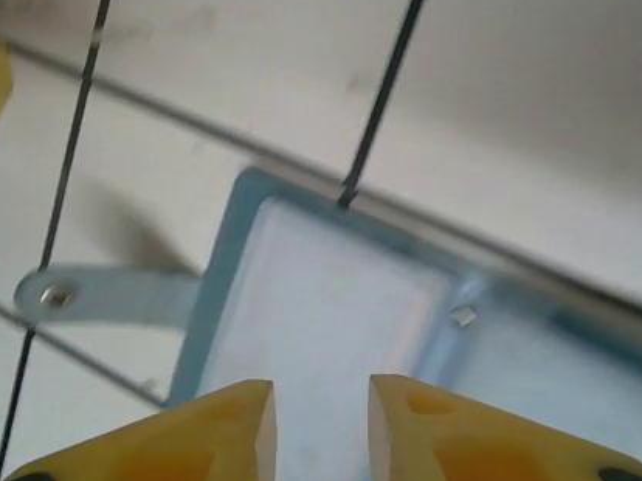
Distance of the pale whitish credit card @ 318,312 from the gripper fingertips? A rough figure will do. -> 94 millimetres
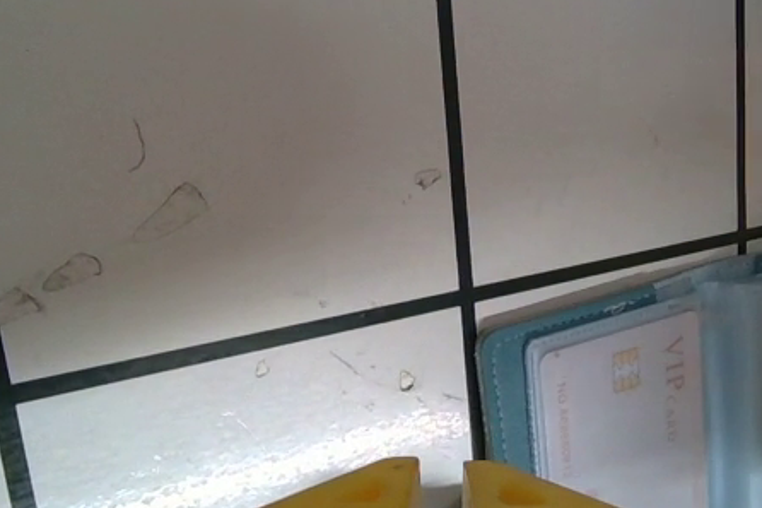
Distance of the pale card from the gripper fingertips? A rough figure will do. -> 104 millimetres
